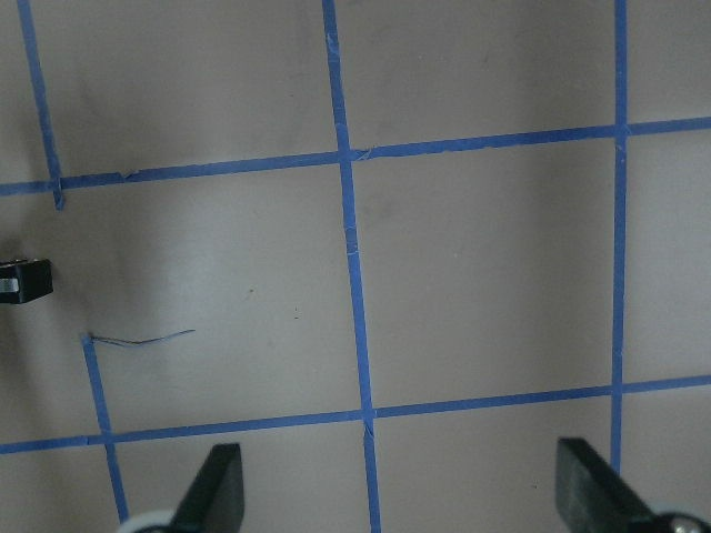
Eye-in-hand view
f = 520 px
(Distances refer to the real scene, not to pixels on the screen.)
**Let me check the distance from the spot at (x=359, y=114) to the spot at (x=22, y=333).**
358 mm

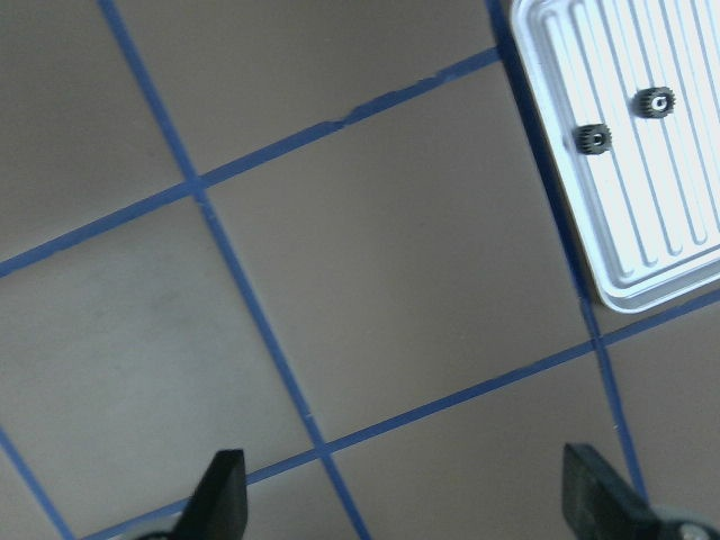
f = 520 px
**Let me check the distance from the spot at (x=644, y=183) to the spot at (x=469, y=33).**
171 mm

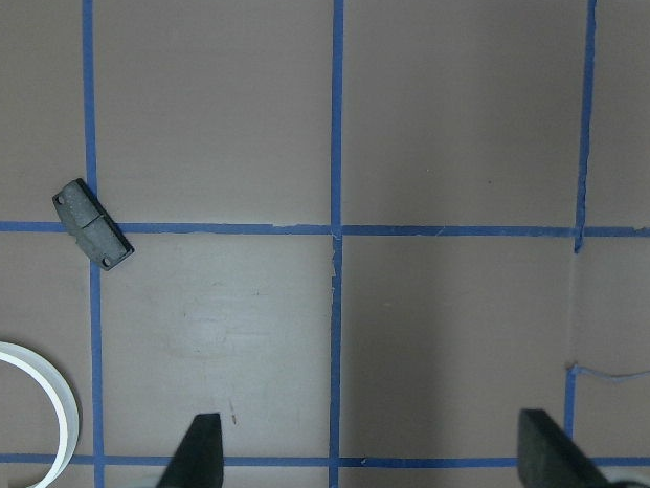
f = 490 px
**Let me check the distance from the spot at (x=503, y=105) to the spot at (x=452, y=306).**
204 mm

